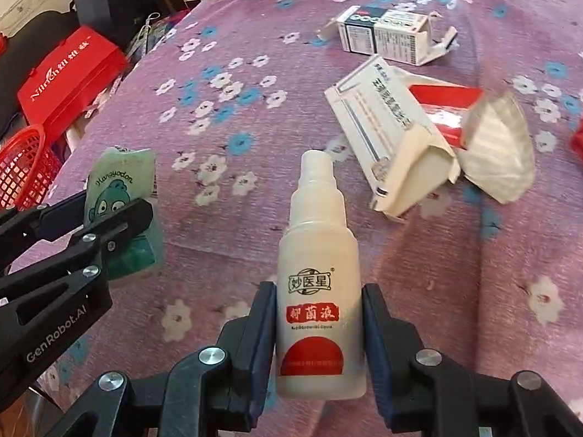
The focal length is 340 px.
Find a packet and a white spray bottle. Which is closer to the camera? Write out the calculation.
Packet: at (123, 193), depth ≈ 16.6 cm
White spray bottle: at (319, 264), depth ≈ 11.0 cm
Comparison: 11.0 < 16.6
Answer: white spray bottle
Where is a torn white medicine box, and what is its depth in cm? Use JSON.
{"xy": [377, 121], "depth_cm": 20.3}
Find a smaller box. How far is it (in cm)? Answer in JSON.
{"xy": [385, 36], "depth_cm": 25.7}
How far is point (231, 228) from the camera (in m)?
0.22
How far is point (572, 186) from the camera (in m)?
0.17
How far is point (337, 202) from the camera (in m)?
0.13
